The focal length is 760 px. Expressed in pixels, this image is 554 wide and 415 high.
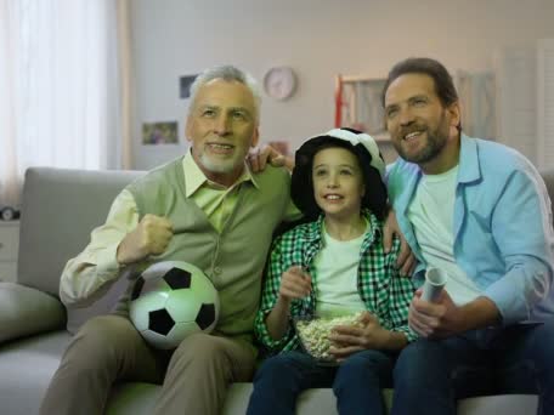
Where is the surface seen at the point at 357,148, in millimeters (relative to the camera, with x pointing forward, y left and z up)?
(1895, -202, 147)

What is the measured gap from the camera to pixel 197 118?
2003 millimetres

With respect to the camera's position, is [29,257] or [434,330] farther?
[29,257]

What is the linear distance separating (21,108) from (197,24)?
146 cm

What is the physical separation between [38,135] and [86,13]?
99cm

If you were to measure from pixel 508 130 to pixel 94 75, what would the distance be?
280 centimetres

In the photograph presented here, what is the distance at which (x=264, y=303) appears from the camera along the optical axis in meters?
1.94

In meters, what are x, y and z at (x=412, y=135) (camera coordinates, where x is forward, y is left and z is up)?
(1.80, -0.32, 0.17)

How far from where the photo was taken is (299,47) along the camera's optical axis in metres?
5.27

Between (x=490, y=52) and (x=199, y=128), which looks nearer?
(x=199, y=128)

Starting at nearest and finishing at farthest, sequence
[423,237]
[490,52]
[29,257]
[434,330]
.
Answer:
[434,330], [423,237], [29,257], [490,52]

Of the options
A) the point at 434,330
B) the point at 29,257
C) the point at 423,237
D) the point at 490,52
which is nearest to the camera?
the point at 434,330

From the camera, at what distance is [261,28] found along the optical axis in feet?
17.6

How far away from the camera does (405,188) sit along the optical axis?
190cm

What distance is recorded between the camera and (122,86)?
5550mm

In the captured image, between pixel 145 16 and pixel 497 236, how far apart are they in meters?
4.50

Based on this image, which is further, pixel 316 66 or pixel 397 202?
pixel 316 66

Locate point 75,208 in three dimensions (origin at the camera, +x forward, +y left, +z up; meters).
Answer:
(2.30, 0.60, 0.00)

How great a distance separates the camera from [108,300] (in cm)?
221

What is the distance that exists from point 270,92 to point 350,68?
587 mm

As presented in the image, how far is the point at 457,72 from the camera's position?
4690 mm

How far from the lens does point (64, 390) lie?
61.0 inches

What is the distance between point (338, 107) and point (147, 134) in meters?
1.51
